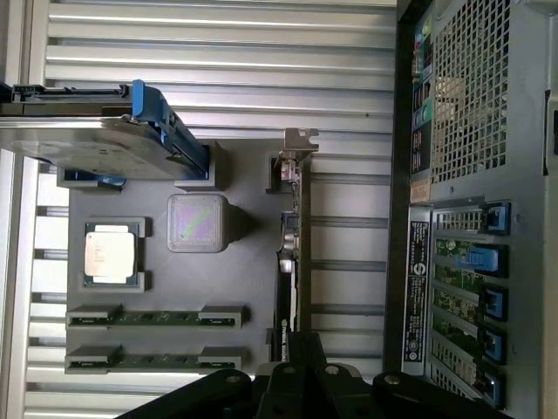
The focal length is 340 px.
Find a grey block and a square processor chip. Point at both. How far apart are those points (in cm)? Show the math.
Grey block: at (196, 223), depth ≈ 16.7 cm
Square processor chip: at (110, 253), depth ≈ 29.1 cm
Difference in the image plane ≈ 10.8 cm
Depth difference = 29.1 - 16.7 = 12.4 cm
Distance = sqrt(difference in the image plane^2 + depth difference^2) = sqrt(10.8^2 + 12.4^2) = 16.4 cm
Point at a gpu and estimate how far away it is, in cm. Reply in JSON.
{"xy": [289, 253], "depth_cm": 23.7}
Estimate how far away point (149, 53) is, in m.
0.321
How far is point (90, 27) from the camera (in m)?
0.322
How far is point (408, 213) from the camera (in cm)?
29.6
